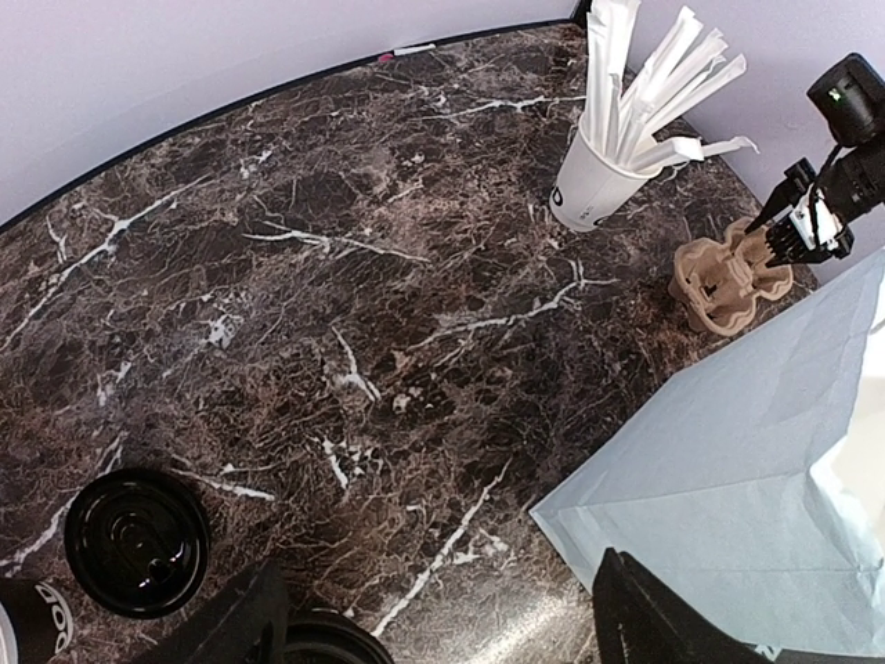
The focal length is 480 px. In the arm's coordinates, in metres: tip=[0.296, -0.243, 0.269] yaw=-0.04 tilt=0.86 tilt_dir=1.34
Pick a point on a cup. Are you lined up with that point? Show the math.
Cup: pixel (595, 187)
Spot straight below the gripper: (368, 550)
Gap right in the picture ≈ 0.188 m
Gap up in the picture ≈ 0.297 m
Picture right, in the arm's axes = (cos(yaw), sin(yaw)) = (cos(-0.04), sin(-0.04)) = (0.999, -0.040)
Picture up, in the arm's axes = (-sin(yaw), cos(yaw)) = (0.040, 0.999)
Move = gap right × picture right + gap up × picture up = 0.188 × (0.999, -0.040) + 0.297 × (0.040, 0.999) = (0.200, 0.289) m
New position = tip + move = (0.296, -0.243) + (0.200, 0.289) = (0.496, 0.046) m
Distance to move = √(0.200² + 0.289²) = 0.351 m
Lined up (within 0.02 m)? 0.351 ≥ 0.02, so no
